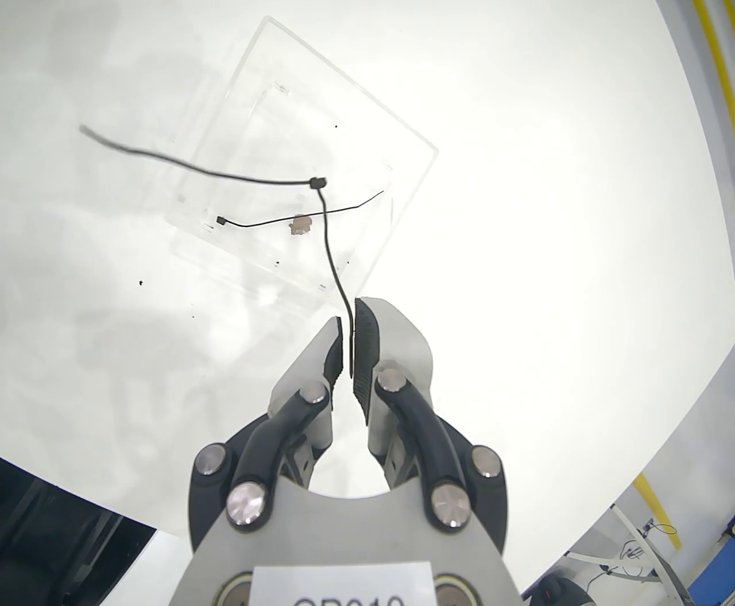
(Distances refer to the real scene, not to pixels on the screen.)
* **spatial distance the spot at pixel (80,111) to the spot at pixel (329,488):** 0.30m
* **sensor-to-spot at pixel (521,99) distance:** 0.19m
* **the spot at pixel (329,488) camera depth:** 0.23m
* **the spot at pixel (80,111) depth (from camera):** 0.13m
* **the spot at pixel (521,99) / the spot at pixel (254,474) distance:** 0.27m
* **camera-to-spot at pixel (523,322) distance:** 0.25m
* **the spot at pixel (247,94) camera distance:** 0.15m
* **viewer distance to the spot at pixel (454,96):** 0.18m
